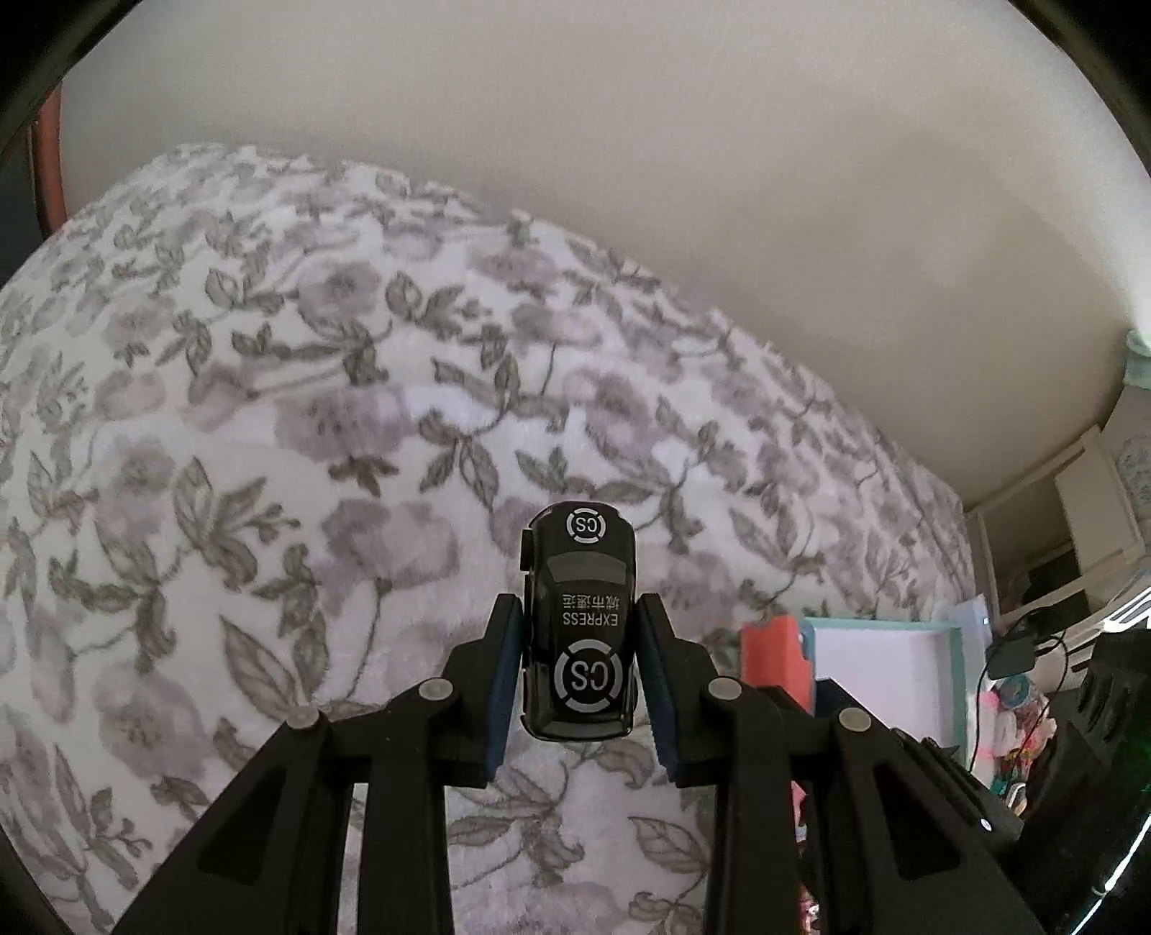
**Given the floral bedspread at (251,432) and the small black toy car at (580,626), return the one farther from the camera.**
floral bedspread

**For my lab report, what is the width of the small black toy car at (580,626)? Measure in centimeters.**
2.8

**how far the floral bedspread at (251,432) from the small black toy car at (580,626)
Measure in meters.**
0.197

